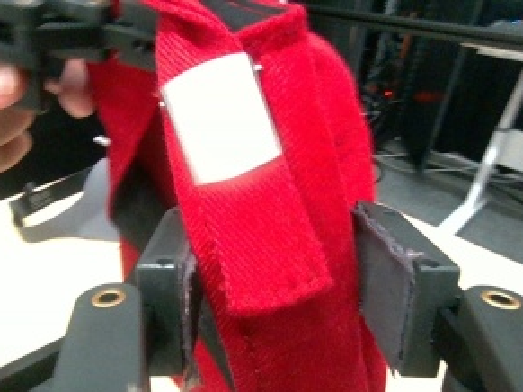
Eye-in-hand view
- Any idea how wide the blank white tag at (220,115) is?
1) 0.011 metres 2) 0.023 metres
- 2) 0.023 metres
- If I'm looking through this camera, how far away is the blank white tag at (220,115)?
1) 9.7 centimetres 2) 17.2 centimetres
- 1) 9.7 centimetres
